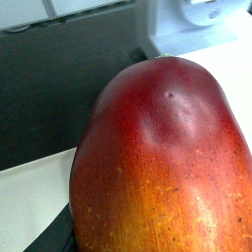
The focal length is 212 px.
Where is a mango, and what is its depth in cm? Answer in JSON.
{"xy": [171, 152], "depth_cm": 6.3}
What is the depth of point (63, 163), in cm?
27.9
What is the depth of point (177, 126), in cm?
6.6
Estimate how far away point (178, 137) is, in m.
0.06
